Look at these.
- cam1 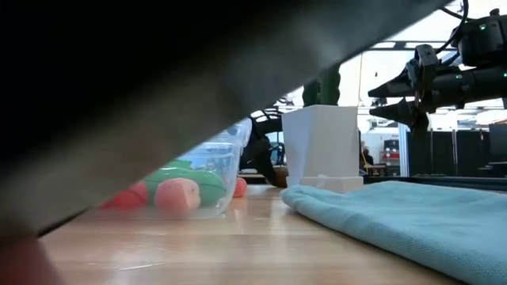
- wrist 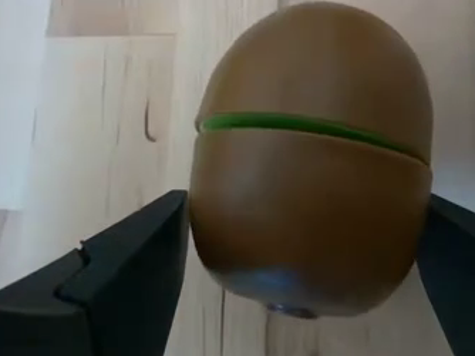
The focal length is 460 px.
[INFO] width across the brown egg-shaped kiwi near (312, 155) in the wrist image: 0.05 meters
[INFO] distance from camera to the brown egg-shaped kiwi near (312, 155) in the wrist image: 0.08 meters
